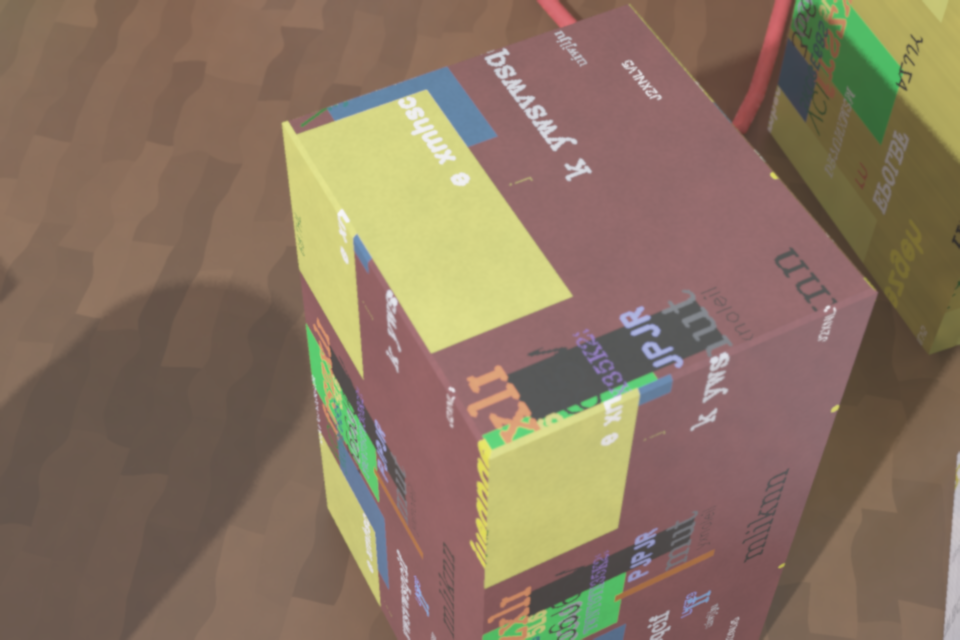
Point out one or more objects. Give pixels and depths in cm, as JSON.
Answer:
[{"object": "box", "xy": [565, 343], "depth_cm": 24.1}]

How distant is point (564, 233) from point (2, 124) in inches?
9.86

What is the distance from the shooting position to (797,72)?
426 millimetres

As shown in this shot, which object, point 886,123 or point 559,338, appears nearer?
point 559,338

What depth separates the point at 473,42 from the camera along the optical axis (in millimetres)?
474

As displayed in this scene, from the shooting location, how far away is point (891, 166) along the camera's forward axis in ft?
1.29

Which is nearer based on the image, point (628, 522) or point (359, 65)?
point (628, 522)

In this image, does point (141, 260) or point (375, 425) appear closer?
point (375, 425)

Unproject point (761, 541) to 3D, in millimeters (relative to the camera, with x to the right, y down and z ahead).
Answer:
(55, 43, 304)

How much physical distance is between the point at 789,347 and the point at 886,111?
0.521 ft

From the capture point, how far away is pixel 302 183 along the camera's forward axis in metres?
0.27

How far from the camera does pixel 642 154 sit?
26.6 centimetres

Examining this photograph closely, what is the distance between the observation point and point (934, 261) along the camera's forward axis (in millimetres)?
387

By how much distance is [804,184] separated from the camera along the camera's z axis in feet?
1.44

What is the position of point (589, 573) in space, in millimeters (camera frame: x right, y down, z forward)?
(19, 45, 276)

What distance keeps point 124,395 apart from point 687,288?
0.625 feet

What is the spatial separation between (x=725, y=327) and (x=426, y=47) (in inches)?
9.84

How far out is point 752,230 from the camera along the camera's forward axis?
25.6cm
